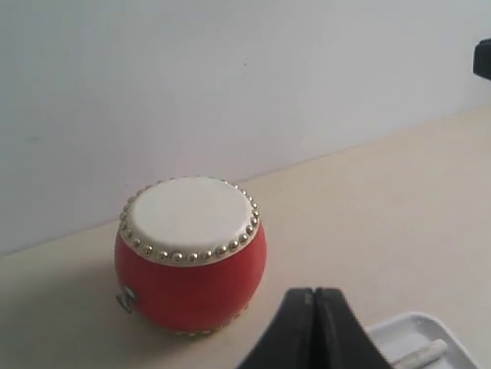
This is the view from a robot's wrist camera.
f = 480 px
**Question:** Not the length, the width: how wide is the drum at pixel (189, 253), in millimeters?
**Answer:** About 135 millimeters, judging by the image.

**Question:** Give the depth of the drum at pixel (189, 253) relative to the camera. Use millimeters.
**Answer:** 405 millimeters.

